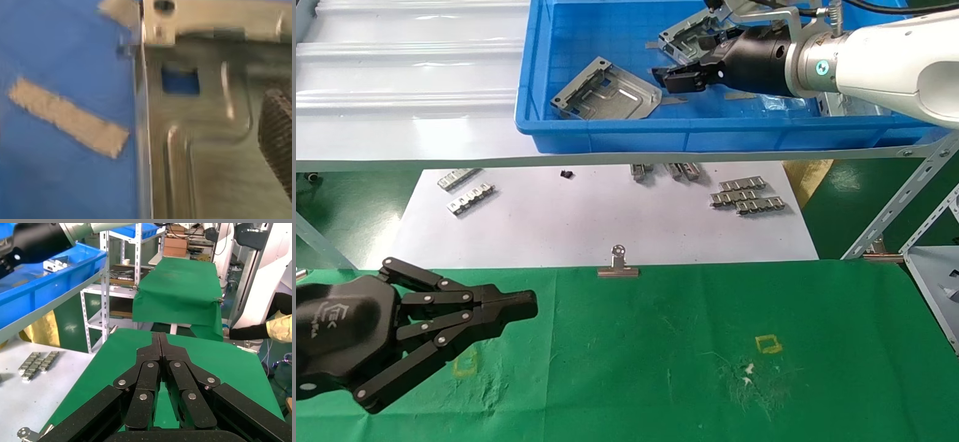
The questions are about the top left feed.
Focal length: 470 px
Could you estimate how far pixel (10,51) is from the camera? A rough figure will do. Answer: Approx. 19 centimeters.
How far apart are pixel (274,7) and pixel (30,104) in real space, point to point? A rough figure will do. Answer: Approx. 10 centimeters.
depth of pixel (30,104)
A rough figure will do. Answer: Approx. 18 centimeters.
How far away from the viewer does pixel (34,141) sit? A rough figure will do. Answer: Approx. 18 centimeters.
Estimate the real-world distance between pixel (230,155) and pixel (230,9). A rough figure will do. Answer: Approx. 6 centimeters.
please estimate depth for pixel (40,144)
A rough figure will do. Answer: Approx. 18 centimeters.
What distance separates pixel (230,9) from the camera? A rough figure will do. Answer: Approx. 18 centimeters.
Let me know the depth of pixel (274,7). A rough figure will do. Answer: Approx. 18 centimeters.
